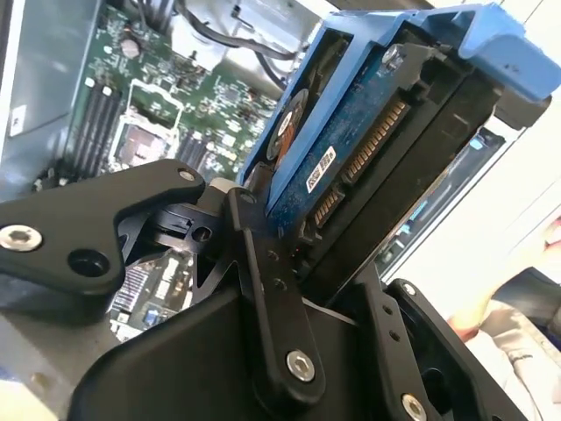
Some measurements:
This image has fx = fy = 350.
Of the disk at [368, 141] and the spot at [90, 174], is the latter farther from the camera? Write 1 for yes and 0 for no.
1

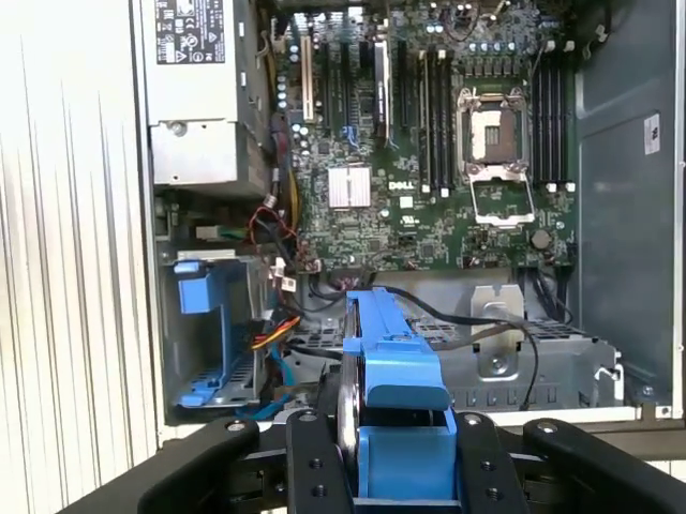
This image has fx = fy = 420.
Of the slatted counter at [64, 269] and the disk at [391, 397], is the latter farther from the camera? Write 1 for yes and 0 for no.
0

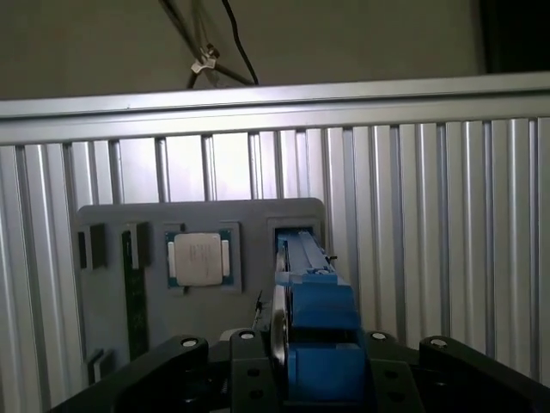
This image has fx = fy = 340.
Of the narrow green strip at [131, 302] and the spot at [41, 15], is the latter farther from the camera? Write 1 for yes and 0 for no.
1

